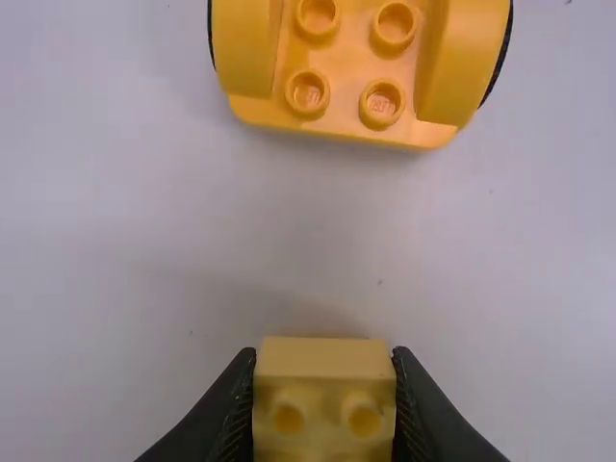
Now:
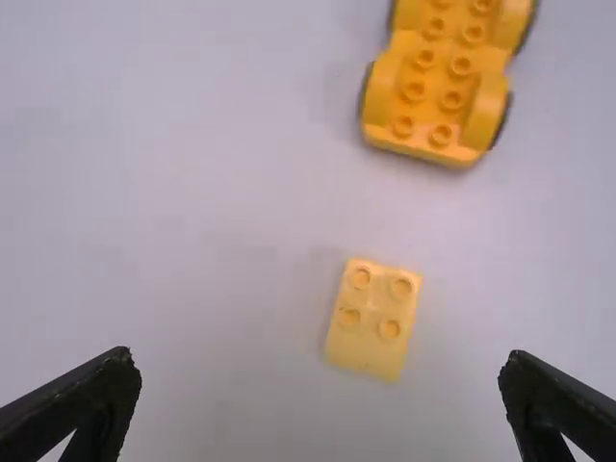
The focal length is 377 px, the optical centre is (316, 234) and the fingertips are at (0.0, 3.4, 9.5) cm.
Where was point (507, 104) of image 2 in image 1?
[505, 24]
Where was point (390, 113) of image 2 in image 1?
[275, 68]
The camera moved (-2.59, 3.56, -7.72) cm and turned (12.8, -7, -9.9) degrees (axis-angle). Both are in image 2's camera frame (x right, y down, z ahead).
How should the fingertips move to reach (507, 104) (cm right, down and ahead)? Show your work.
In image 1: (505, 24)
Lens distortion: small
With the camera's turn undone = (505, 24) rotated by (-12.8, 7, 9.9) degrees = (574, 150)
Parallax in x = 574 - 507 = 67 px
Pixels from centre = 574 - 316 = 258 px
Depth = (focal length * move right - pixels from centre * move ahead) / parallax = (377 * (-2.59) - 258 * (-7.72)) / 67 = (-976.43 - (-1991.76)) / 67 = 1015.33 / 67 = 15.2 cm
Right of the camera ~ 7.9 cm
Down from the camera ~ -5.3 cm
Offset = (right, down, depth) - fingertips = (7.9, -5.3, 15.2) - (0.0, 3.4, 9.5) = (7.9, -8.7, 5.7) cm
Would the fingertips close on that exact spot? no
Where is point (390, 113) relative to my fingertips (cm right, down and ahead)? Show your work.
In image 1: (275, 68)
Lens distortion: small
With the camera's turn undone = (275, 68) rotated by (-12.8, 7, 9.9) degrees = (343, 161)
Parallax in y = 161 - 113 = 48 px
Pixels from centre = 161 - 234 = -73 px
Depth = (focal length * move down - pixels from centre * move ahead) / parallax = (377 * 3.56 - (-73) * (-7.72)) / 48 = (1342.12 - 563.56) / 48 = 778.56 / 48 = 16.2 cm
Right of the camera = (x - centre x) * depth / focal length = (390 - 316) * 16.2 / 377 = 3.2 cm
Down from the camera = (y - centre y) * depth / focal length = (113 - 234) * 16.2 / 377 = -5.2 cm
Offset = (right, down, depth) - fingertips = (3.2, -5.2, 16.2) - (0.0, 3.4, 9.5) = (3.2, -8.6, 6.7) cm
Would the fingertips close on that exact spot? no
